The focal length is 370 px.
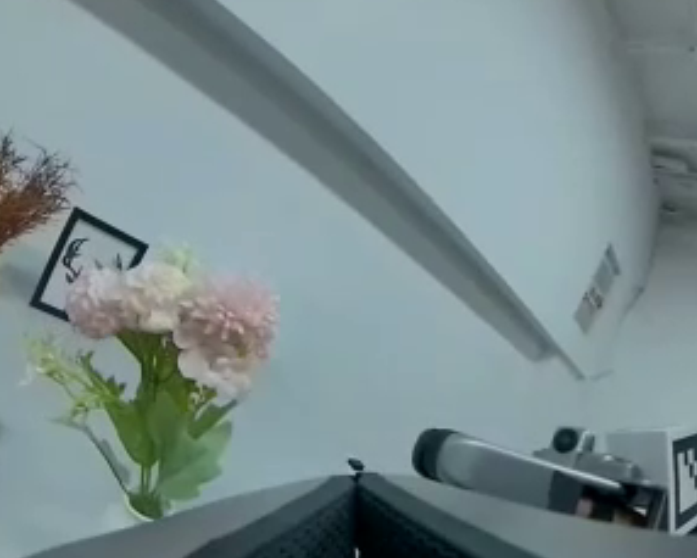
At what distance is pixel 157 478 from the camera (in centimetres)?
20.7

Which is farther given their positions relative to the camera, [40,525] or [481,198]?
[481,198]

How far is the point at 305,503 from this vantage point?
3.36 inches

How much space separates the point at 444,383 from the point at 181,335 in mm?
1696

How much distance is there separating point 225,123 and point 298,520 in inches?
40.53

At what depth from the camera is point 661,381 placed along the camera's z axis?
202.0 cm

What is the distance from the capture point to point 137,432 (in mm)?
209

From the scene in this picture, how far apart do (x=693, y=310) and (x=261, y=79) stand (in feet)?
10.004

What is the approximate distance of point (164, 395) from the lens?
0.686 feet

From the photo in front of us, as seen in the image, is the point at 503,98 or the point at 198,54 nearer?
the point at 198,54

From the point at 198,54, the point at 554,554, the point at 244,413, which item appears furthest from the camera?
the point at 198,54

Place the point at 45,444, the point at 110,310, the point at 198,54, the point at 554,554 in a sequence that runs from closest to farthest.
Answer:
the point at 554,554 < the point at 110,310 < the point at 45,444 < the point at 198,54

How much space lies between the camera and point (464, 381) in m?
1.804

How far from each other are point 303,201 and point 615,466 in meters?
1.046

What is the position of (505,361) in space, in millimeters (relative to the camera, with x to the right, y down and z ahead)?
(900, 468, 1965)

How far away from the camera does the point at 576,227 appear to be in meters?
1.716

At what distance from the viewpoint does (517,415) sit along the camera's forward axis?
2266 mm

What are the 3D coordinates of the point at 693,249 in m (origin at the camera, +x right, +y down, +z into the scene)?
(2.683, -0.274, 2.236)

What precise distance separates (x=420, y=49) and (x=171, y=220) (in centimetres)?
86.0

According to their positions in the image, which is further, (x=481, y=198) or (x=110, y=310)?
(x=481, y=198)

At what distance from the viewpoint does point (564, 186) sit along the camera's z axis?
5.114ft

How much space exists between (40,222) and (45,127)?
38.3cm

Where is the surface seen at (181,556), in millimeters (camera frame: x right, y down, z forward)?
(-34, 56, 59)
